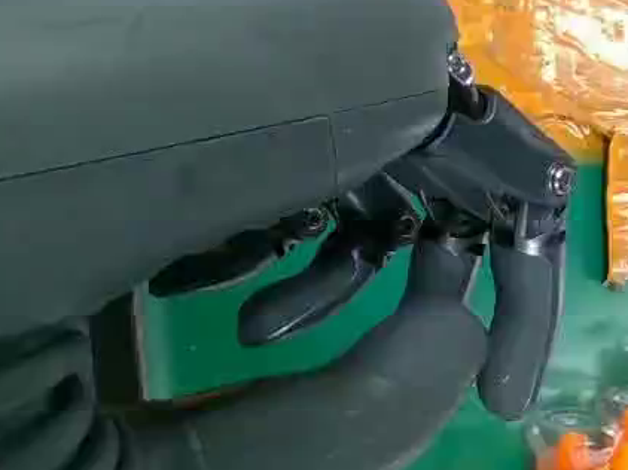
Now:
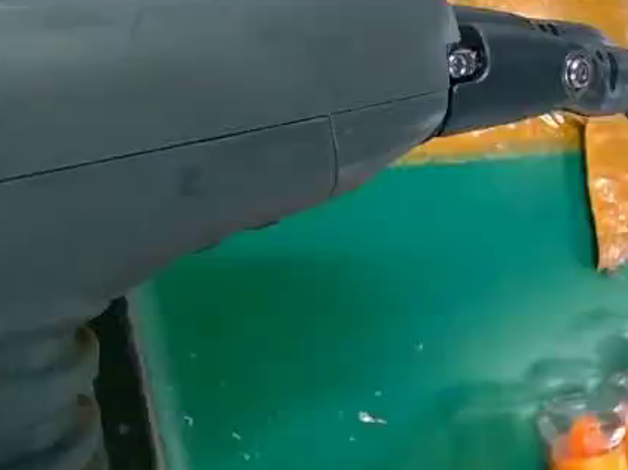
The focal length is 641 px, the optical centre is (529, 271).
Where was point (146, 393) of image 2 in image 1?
[144, 383]
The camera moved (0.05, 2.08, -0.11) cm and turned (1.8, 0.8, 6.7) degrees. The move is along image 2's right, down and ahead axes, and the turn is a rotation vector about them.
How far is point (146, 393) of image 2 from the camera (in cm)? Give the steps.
Match in image 1: (144, 383)
Lens distortion: small
Without the rotation = (144, 383) rotated by (-1.8, -0.8, -6.7) degrees = (146, 450)
Shift in y = 450 - 393 = 57 px
Pixels from centre = 450 - 271 = 179 px
Depth = (focal length * move down - pixels from centre * move ahead) / shift = (641 * 2.08 - 179 * (-0.11)) / 57 = (1333.28 - (-19.69)) / 57 = 1352.97 / 57 = 23.7 cm
